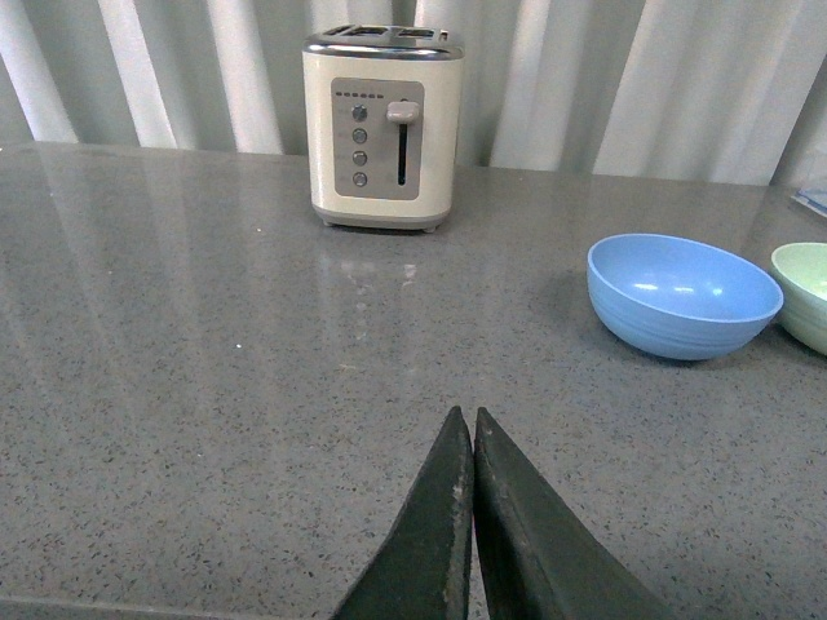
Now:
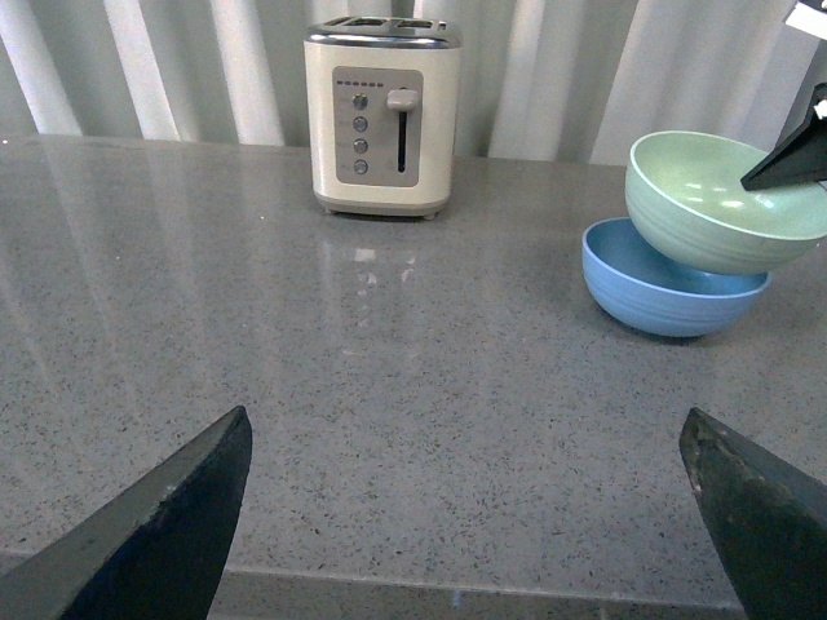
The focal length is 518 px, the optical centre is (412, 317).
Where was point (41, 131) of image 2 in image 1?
[37, 138]
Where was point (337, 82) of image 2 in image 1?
[336, 93]
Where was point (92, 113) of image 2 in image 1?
[88, 120]
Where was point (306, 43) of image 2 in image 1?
[305, 53]
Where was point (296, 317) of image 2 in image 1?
[292, 336]
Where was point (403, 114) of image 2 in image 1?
[404, 126]
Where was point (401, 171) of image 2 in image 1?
[401, 183]
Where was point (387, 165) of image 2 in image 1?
[386, 178]
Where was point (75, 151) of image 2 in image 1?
[71, 160]
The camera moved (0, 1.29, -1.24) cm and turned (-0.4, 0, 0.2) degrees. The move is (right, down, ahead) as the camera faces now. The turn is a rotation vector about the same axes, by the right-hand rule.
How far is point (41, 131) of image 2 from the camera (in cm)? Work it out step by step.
Match in image 1: (37, 138)
Lens distortion: small
Without the rotation = (37, 138) rotated by (0.4, 0, -0.2) degrees = (35, 135)
Parallax in x = 35 - 41 = -6 px, too small to triangulate
Estimated depth ≈ 81.3 cm
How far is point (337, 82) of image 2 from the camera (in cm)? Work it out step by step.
Match in image 1: (336, 93)
Lens distortion: small
Without the rotation = (336, 93) rotated by (0.4, 0, -0.2) degrees = (335, 89)
Parallax in y = 89 - 82 = 7 px, too small to triangulate
Estimated depth ≈ 48.2 cm
